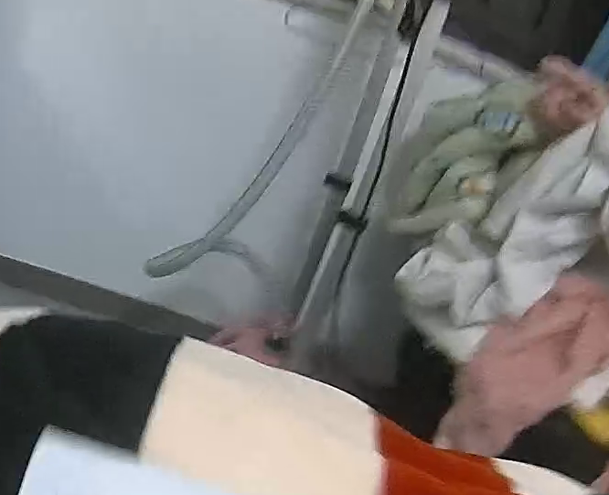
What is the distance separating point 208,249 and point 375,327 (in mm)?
383

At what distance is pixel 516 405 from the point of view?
3.087ft

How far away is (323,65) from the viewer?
1.367 m

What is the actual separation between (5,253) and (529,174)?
1.164 m

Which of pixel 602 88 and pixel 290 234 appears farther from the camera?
pixel 290 234

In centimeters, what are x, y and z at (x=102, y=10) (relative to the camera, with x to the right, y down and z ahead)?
(-38.8, -51.6, 134.0)

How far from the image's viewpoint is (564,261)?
38.44 inches

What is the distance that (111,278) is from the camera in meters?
1.529

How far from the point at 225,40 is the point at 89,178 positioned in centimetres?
42.7

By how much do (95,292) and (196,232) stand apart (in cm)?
28.9

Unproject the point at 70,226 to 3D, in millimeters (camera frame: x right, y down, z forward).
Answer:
(-521, -59, 1490)

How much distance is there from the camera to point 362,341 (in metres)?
1.420

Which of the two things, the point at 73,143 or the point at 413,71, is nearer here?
the point at 413,71

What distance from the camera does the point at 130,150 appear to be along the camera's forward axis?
4.679 ft

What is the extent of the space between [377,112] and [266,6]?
0.345m

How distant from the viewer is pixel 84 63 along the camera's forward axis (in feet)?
4.504

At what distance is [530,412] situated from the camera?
927 mm

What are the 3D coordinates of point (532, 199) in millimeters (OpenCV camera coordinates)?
(371, -92, 1072)

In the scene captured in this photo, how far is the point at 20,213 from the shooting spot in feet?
4.858

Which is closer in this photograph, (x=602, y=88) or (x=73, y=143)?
(x=602, y=88)

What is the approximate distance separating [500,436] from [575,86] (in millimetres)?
679
